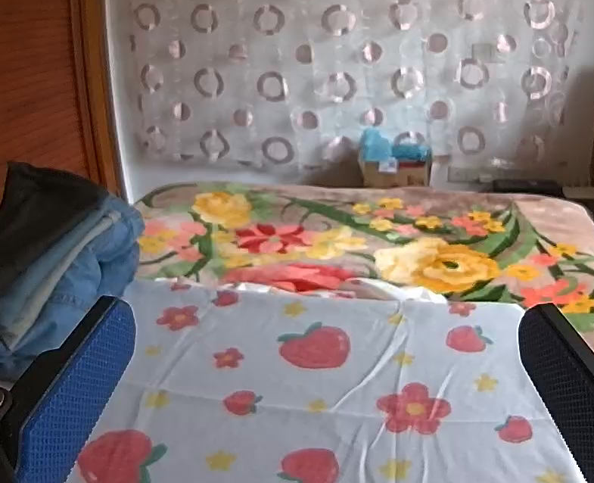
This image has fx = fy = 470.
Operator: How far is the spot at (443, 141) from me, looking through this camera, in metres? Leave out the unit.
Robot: 2.07
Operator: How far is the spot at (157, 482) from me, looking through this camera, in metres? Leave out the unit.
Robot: 0.35
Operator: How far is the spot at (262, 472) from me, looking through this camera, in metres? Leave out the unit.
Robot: 0.36
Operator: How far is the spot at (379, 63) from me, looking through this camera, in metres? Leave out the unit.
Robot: 1.98
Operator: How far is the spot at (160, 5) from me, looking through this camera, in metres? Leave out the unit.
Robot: 2.01
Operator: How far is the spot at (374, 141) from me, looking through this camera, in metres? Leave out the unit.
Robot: 2.09
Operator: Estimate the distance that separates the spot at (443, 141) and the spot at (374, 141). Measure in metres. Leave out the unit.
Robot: 0.33
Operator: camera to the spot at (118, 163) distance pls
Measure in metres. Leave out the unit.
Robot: 2.38
